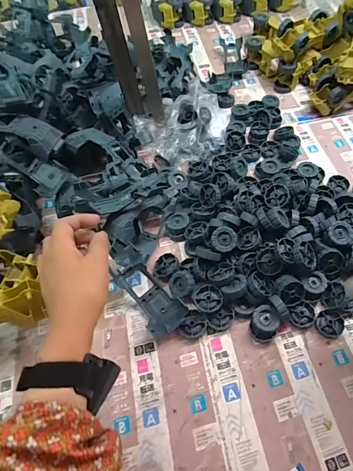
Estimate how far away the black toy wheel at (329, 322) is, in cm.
45.3
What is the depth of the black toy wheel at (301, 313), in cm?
45.7
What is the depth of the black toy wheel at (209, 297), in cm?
45.5
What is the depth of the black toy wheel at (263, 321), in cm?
44.3
